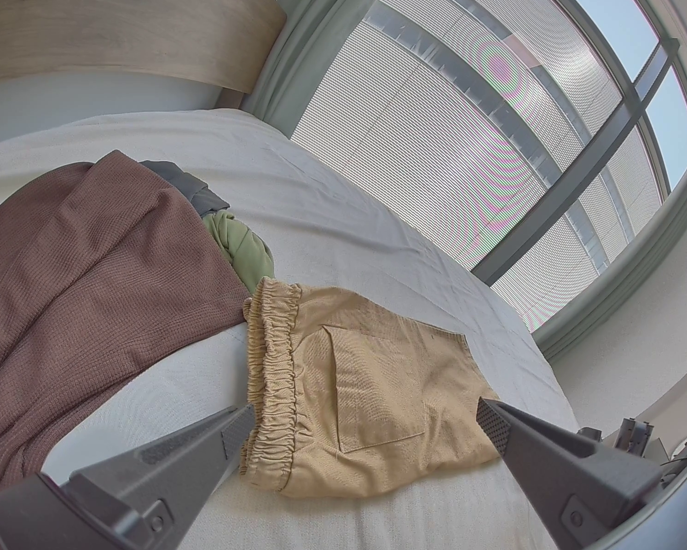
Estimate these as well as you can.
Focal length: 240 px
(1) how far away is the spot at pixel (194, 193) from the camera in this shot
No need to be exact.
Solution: 25 centimeters.
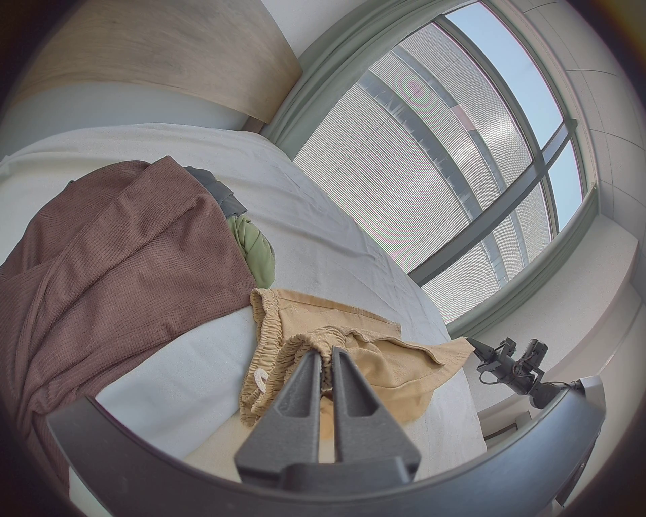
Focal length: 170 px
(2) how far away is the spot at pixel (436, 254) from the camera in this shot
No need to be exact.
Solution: 131 centimeters.
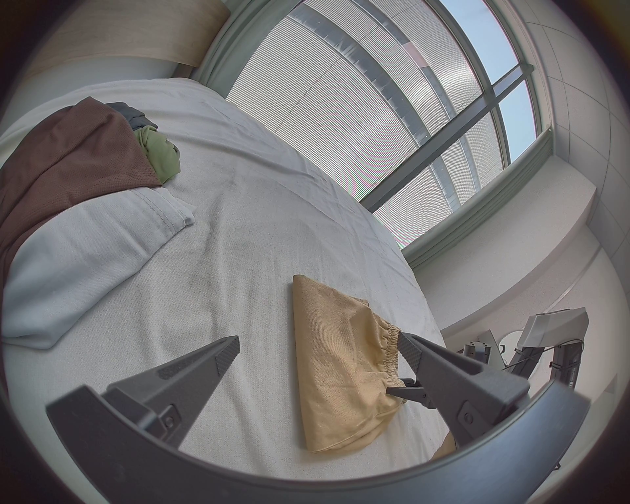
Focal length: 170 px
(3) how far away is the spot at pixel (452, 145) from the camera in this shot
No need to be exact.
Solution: 102 centimeters.
